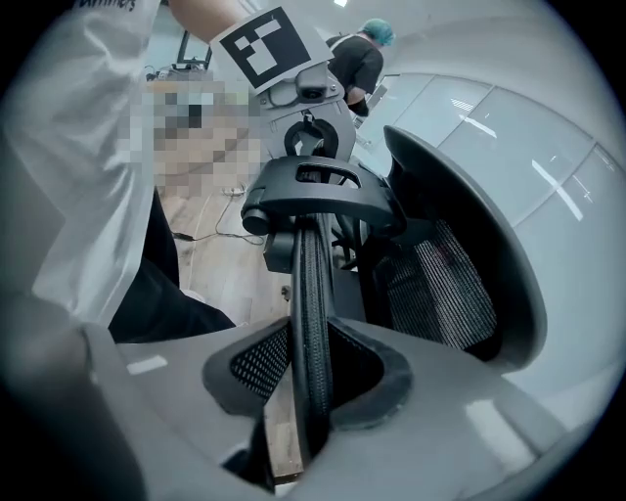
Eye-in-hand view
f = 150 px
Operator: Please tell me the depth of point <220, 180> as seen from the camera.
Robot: 1274mm, roughly.
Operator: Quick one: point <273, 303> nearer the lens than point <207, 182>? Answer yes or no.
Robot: yes
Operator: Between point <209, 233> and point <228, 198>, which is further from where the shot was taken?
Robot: Point <228, 198>, I'd say.
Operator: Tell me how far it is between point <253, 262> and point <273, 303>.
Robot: About 340mm, straight-line.
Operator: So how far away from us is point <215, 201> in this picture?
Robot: 1148mm.
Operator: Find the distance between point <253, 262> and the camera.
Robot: The depth is 1073mm.
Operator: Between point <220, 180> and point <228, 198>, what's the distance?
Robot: approx 271mm
